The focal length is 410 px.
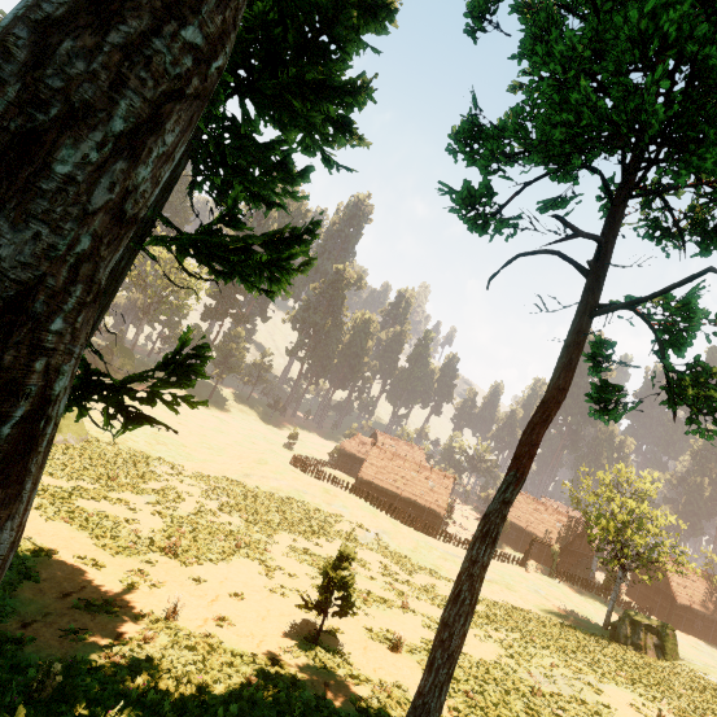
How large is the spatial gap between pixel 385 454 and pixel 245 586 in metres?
41.8

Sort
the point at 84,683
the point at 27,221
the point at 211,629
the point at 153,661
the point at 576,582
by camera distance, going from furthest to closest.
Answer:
the point at 576,582 → the point at 211,629 → the point at 153,661 → the point at 84,683 → the point at 27,221

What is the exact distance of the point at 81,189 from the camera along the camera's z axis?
7.35 feet

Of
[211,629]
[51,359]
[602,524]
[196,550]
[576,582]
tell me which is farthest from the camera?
[576,582]

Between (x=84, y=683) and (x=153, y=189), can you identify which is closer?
(x=153, y=189)

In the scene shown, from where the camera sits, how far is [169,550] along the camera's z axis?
63.5ft

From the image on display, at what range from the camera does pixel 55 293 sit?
2.25m

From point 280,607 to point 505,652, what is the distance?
467 inches

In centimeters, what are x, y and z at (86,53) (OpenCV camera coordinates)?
(-141, -159, 219)

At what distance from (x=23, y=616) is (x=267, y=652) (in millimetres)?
7114

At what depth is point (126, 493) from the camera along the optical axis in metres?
25.8

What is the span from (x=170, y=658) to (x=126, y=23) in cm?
1495

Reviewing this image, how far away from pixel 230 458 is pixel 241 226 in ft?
121

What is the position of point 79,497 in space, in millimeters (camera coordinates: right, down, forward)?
(-14575, 7286, 22503)

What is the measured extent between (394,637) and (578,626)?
20.4 meters

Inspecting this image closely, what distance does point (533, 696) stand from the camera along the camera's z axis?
1610 centimetres

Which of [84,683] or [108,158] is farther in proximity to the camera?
[84,683]

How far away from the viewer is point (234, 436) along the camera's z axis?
60.0 meters

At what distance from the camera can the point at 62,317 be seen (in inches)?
91.3

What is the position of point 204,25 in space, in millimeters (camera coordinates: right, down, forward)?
(-954, -2079, 2598)

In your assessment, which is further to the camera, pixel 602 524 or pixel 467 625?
pixel 602 524

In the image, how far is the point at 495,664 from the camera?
19186 millimetres

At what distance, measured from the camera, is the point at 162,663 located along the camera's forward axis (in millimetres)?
11832
